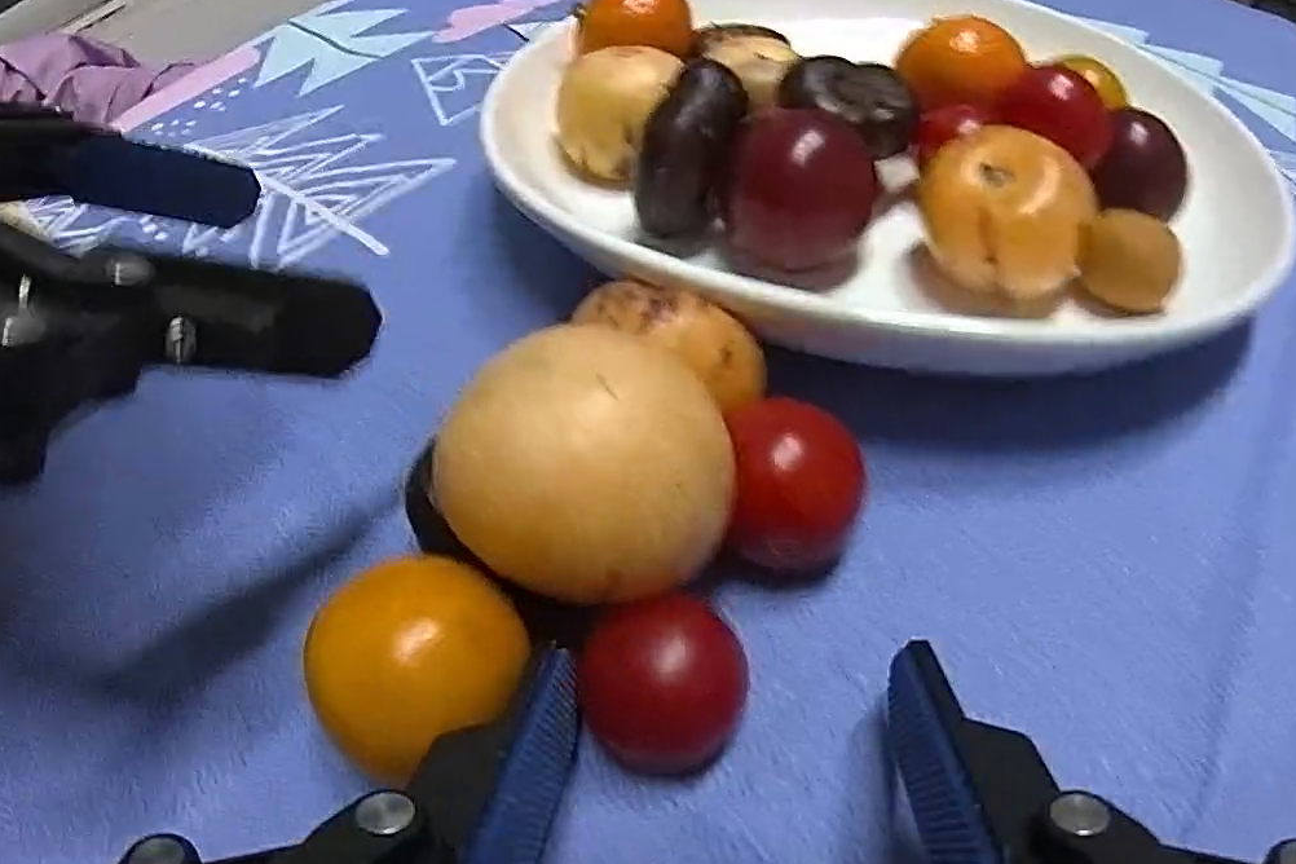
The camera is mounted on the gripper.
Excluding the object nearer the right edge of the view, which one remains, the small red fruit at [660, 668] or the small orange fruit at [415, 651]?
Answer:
the small orange fruit
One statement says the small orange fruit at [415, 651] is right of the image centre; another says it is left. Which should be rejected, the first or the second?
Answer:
the first
